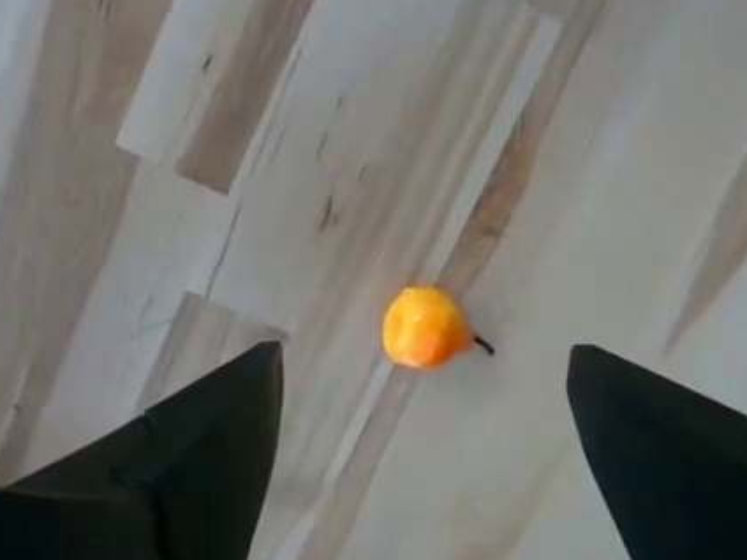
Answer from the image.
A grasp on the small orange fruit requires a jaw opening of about 3.4 centimeters.
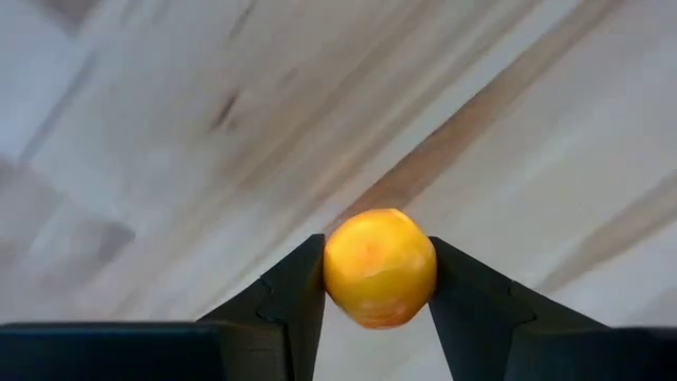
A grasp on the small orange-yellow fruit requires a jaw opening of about 2.9 centimeters.
